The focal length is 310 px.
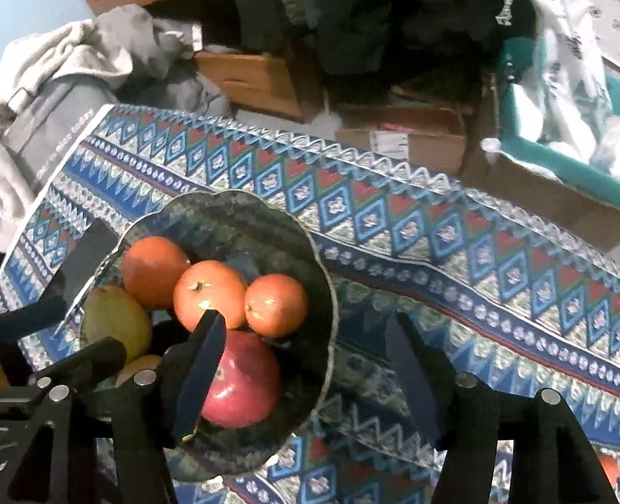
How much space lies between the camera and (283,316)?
0.713 feet

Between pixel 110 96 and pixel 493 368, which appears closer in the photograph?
pixel 493 368

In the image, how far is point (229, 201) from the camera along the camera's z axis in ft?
0.94

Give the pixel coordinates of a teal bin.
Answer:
(595, 165)

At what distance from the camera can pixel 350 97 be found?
685mm

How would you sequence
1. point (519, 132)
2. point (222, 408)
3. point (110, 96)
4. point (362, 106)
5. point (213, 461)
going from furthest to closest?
1. point (362, 106)
2. point (110, 96)
3. point (519, 132)
4. point (213, 461)
5. point (222, 408)

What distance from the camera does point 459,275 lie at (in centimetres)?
21.5

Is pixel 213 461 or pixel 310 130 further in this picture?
pixel 310 130

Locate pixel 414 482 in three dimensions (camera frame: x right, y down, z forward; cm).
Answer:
(7.6, 16.8, 17.1)

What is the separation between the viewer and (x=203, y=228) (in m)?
0.30

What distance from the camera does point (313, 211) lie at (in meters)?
0.28

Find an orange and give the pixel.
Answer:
(607, 468)

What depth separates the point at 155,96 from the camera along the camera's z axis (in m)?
0.66

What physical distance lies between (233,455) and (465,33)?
0.59 meters

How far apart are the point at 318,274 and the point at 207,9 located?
0.93 m

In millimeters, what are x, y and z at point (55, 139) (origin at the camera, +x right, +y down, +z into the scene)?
(-446, -192, 381)

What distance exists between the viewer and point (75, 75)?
356 millimetres

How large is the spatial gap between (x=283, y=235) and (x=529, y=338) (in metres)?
0.23

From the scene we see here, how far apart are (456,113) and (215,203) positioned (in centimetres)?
54.1
